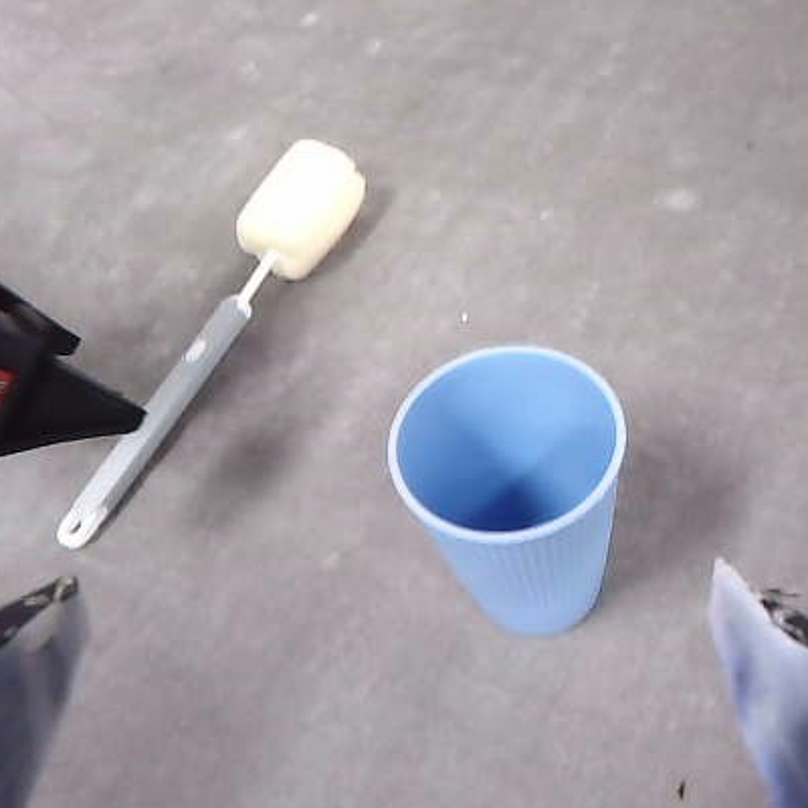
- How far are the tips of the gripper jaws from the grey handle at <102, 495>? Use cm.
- 36.4 cm
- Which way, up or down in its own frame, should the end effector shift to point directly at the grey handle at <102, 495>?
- Down
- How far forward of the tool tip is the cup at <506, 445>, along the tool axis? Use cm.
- 21.9 cm
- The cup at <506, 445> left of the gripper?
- No
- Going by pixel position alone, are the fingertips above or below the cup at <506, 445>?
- Below
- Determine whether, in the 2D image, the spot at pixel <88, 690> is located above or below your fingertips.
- Below
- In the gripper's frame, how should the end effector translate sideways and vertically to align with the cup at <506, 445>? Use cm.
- Right: 4.0 cm, down: 6.5 cm
